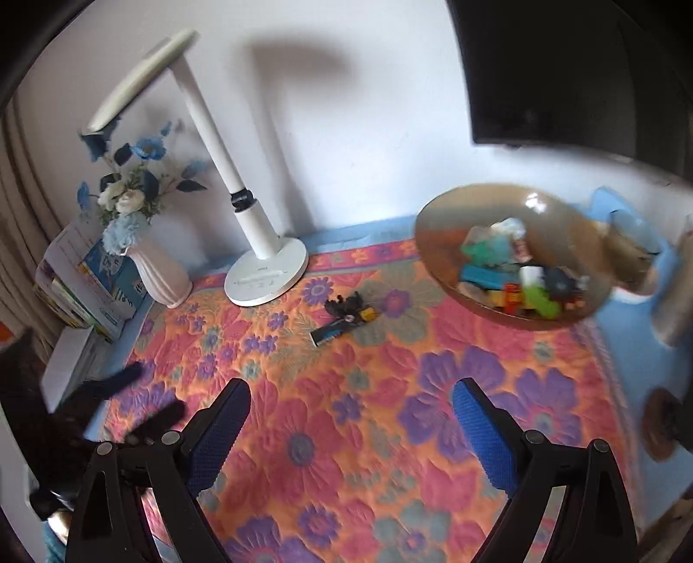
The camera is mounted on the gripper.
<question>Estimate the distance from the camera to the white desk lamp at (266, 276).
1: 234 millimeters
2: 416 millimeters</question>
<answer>2: 416 millimeters</answer>
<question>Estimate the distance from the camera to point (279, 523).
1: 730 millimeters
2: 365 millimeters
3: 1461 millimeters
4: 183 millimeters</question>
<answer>4: 183 millimeters</answer>
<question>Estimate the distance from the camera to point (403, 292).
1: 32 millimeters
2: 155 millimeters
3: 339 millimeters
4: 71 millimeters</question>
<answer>3: 339 millimeters</answer>
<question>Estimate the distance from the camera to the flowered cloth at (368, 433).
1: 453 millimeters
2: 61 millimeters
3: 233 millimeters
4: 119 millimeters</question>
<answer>3: 233 millimeters</answer>
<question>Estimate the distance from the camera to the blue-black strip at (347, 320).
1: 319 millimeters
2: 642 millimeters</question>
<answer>1: 319 millimeters</answer>
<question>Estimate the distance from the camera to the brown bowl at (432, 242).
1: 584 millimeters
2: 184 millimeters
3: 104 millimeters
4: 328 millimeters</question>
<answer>4: 328 millimeters</answer>
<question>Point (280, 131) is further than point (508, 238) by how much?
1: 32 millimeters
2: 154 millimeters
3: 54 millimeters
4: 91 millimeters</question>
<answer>3: 54 millimeters</answer>
